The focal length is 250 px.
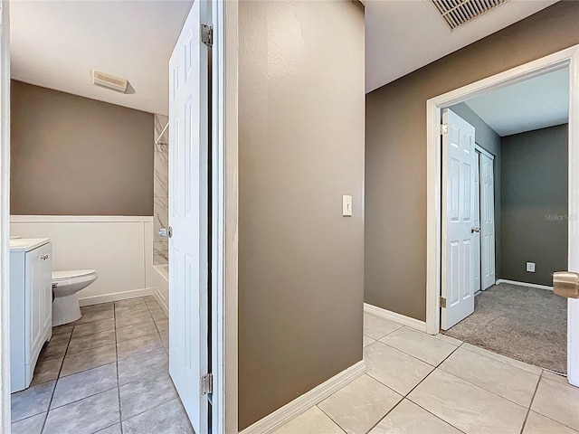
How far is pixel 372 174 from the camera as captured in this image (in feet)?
8.63

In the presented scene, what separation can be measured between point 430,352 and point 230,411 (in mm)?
1535

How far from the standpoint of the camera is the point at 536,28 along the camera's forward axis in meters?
1.64

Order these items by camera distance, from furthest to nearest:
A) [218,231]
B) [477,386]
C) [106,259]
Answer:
[106,259] > [477,386] > [218,231]

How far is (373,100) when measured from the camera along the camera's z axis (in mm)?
2629

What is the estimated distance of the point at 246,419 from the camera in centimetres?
110

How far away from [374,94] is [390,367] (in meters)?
2.48

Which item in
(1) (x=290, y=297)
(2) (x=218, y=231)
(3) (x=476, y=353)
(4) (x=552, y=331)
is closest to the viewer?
(2) (x=218, y=231)

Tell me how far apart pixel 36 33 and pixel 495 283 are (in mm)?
5965

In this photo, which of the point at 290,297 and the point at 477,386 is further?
the point at 477,386

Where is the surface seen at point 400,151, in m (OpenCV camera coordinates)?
(1.05, -0.62, 2.37)

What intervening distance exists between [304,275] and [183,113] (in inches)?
42.2

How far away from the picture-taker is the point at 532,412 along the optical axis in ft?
4.20

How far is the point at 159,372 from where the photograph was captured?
62.7 inches

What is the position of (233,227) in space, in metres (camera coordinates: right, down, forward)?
(-0.23, 0.04, 1.04)

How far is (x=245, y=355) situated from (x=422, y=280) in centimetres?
175

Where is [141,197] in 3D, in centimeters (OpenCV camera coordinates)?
(-192, -25, 325)

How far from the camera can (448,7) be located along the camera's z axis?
5.23ft

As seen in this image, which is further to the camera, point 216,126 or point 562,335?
point 562,335

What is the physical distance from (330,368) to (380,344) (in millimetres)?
751

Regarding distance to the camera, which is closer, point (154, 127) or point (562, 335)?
point (562, 335)

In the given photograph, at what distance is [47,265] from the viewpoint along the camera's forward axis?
74.2 inches

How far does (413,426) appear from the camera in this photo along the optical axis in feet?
3.89
